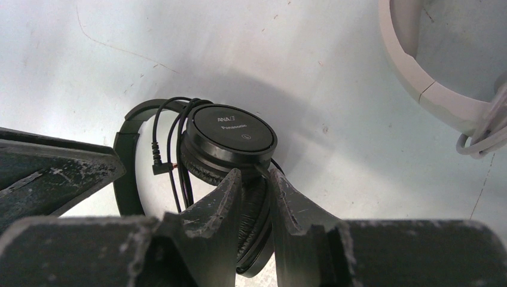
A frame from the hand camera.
Operator: An arm moving in from the image's right side grabs the first object it reaches horizontally. Which is it, the small black headphones seen at <228, 139> or the white headphones seen at <476, 116>?
Robot: the white headphones
Operator: If my eyes are on the white headphones seen at <476, 116> and I'm where the camera is, should I glance right or left to spot the small black headphones seen at <228, 139>?
Robot: left
